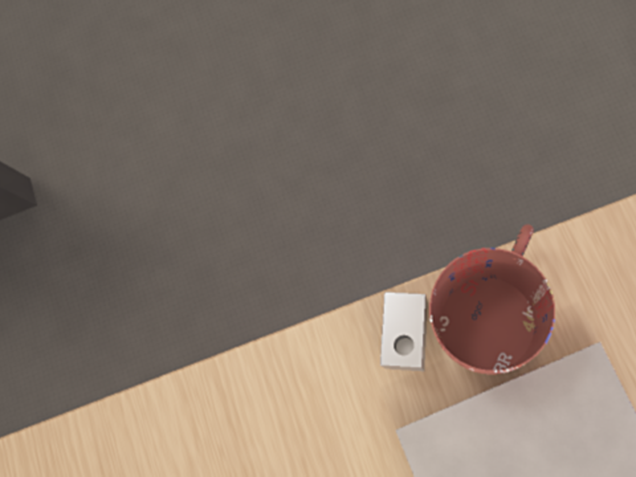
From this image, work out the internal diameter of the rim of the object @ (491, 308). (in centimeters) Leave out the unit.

9.2

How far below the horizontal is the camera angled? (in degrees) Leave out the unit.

72

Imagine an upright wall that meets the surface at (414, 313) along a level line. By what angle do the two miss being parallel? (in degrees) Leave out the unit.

90

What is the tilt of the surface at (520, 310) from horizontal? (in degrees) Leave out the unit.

0

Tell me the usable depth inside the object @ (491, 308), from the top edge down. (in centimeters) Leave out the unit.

8.9

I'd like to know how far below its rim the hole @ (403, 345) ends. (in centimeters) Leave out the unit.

2.6

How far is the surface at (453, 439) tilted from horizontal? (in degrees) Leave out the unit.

0

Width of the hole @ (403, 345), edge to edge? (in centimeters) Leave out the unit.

1.7

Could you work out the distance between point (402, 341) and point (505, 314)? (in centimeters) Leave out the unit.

9.4

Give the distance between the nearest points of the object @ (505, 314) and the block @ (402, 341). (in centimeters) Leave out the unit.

0.7

